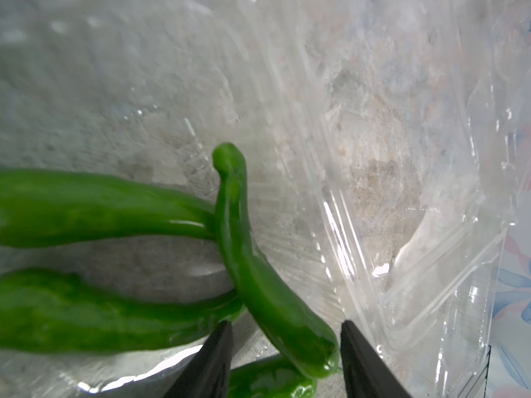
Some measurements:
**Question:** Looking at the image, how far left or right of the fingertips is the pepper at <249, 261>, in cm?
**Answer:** left: 1.5 centimeters

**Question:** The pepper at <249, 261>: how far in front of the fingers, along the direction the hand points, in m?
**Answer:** 0.005 meters

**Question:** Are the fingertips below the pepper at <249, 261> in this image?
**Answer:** yes

